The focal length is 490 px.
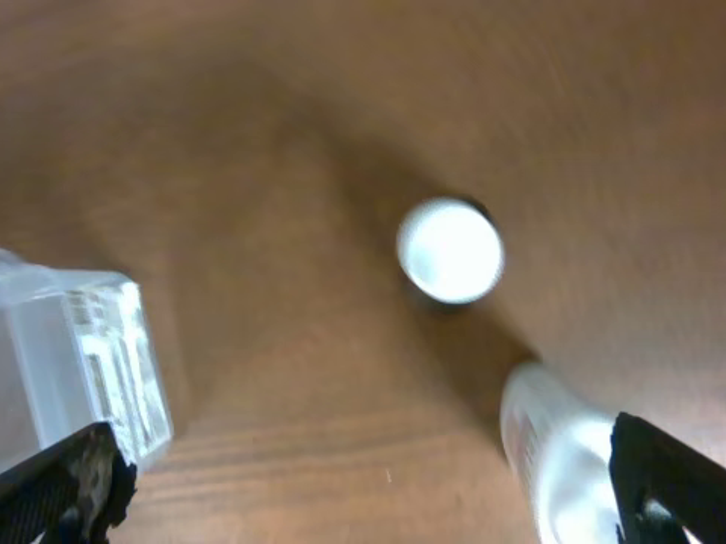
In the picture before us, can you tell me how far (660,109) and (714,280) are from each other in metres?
0.09

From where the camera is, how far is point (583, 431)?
166 millimetres

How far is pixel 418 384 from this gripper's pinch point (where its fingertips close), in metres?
0.18

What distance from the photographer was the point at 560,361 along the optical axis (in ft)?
0.84

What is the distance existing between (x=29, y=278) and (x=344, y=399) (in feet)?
0.54

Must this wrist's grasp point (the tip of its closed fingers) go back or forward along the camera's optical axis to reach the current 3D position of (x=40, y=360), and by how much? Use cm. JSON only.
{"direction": "forward", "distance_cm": 10.4}

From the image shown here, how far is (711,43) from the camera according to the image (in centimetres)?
24.3

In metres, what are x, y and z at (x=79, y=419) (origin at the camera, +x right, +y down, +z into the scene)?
(-0.122, 0.063, 0.205)

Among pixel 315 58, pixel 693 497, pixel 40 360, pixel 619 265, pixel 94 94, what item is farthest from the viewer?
pixel 94 94

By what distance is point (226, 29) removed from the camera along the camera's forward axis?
0.28 meters

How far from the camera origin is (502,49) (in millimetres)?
257

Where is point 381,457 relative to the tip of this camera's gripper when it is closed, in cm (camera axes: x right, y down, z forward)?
(1.4, 6.7, 17.6)

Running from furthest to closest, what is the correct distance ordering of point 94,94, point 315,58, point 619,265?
1. point 94,94
2. point 315,58
3. point 619,265

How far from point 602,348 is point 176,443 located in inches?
9.62

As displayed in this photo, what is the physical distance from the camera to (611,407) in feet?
0.83

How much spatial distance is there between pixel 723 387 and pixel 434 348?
14.1cm

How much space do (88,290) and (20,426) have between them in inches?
5.31

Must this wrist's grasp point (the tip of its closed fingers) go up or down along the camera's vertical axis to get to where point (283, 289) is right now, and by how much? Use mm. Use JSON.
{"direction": "up", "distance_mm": 25}

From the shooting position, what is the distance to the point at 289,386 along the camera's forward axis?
27.7 cm

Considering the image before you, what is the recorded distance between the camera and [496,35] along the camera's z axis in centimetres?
25.7

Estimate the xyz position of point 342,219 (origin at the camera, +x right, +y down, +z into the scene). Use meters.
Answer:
(-0.011, -0.029, 0.271)

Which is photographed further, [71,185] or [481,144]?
[71,185]

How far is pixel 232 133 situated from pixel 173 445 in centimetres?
18.8

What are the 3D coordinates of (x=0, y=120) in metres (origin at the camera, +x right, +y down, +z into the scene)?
(-0.232, -0.097, 0.302)

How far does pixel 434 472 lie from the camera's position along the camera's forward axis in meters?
0.27

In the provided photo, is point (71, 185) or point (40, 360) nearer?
point (40, 360)
